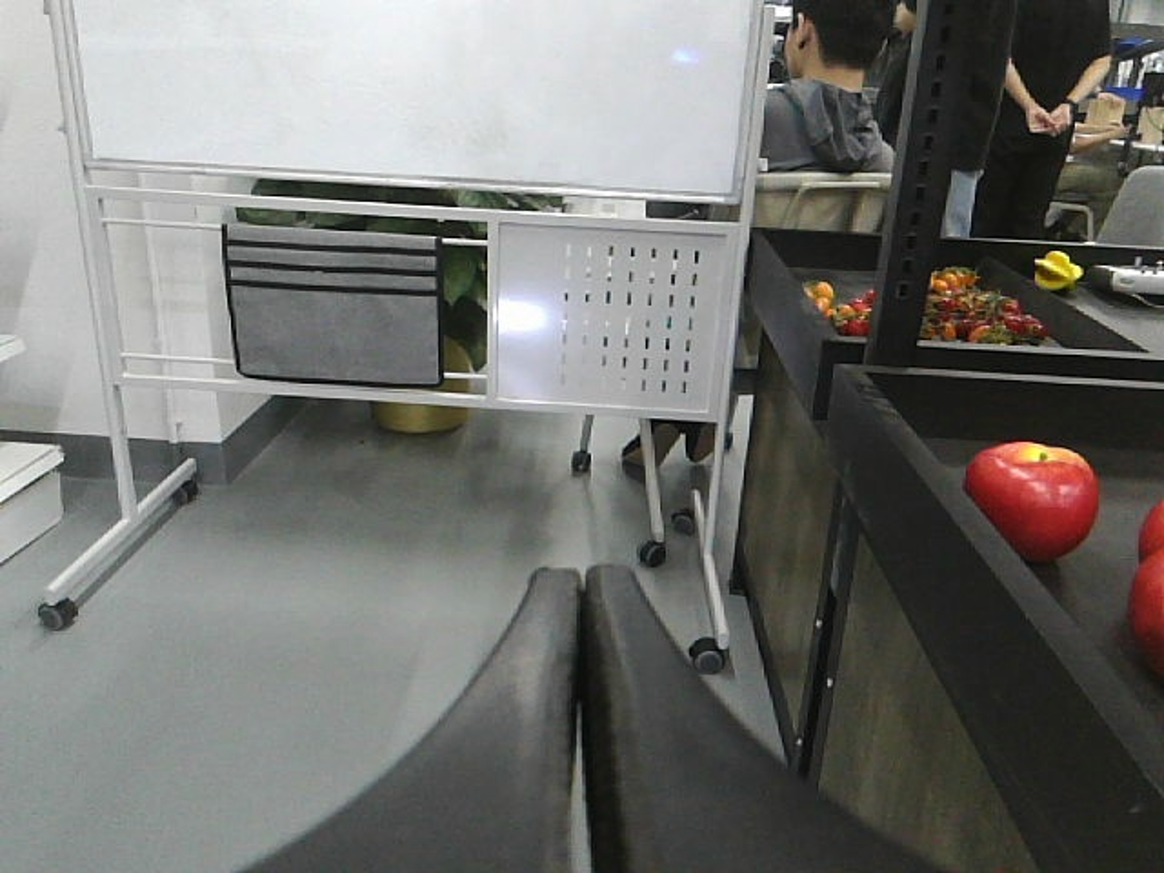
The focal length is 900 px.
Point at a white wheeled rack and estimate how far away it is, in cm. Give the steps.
Position in the image: (612, 310)
Endpoints: (95, 330), (734, 340)
Span in the image = √((734 − 95)² + (340 − 330)²) = 639 px
Physical span ≈ 122.4 cm
Depth = focal length × physical span / span in the image = 900 × 122.4 / 639 = 172.4 cm
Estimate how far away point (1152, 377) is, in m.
1.02
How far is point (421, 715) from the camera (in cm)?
147.2
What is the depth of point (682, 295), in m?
1.58
